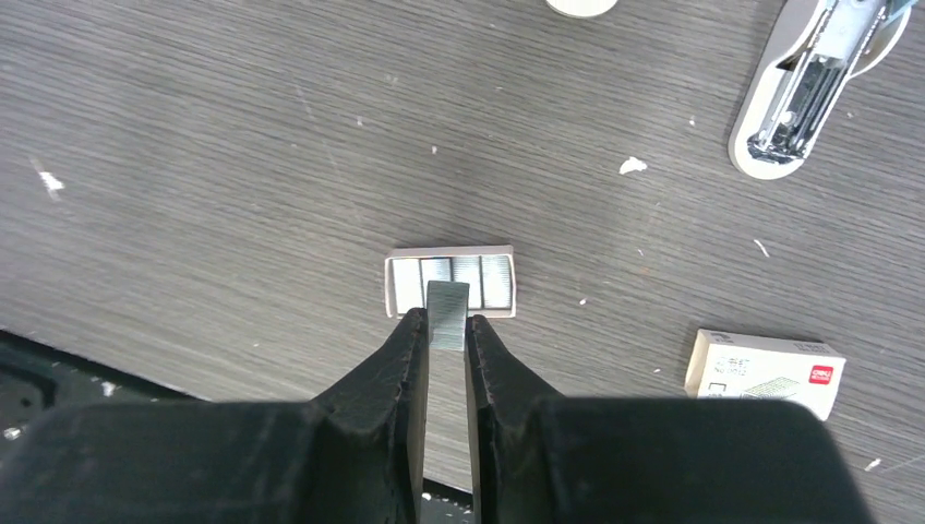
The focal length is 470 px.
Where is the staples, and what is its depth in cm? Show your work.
Position in the image: (447, 296)
Edges: (444, 350), (448, 280)
Apparent span = √((448 - 444)² + (350 - 280)²) = 70 px
True span ≈ 2.2 cm
Depth = focal length × true span / apparent span = 470 × 2.2 / 70 = 14.8 cm
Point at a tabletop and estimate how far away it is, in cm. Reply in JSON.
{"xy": [218, 164], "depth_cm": 21.9}
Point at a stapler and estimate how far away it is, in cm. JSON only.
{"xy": [802, 92], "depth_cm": 16.3}
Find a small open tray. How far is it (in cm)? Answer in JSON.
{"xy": [449, 249], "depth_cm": 21.1}
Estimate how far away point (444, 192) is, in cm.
20.8
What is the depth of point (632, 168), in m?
0.193
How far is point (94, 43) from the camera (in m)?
0.209
